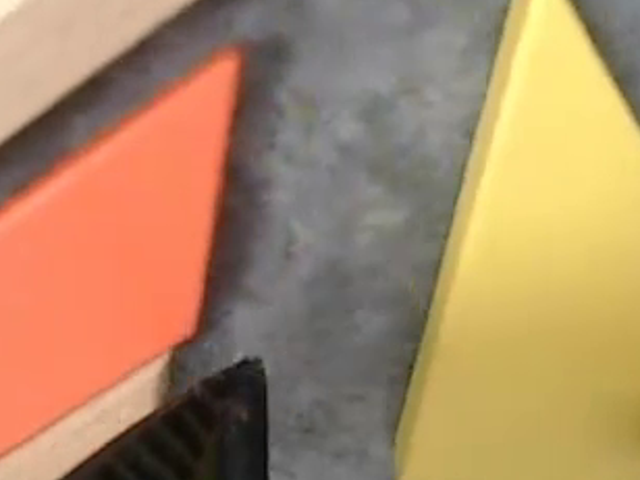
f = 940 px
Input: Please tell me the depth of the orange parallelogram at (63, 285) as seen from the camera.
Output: Approximately 109 millimetres
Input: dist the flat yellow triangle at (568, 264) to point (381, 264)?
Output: Approximately 22 millimetres
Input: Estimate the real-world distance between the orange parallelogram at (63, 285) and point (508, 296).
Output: Approximately 52 millimetres
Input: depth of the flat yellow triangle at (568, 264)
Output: Approximately 110 millimetres
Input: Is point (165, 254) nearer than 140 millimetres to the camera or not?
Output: Yes
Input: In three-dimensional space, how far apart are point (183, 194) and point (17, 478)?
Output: Approximately 47 millimetres
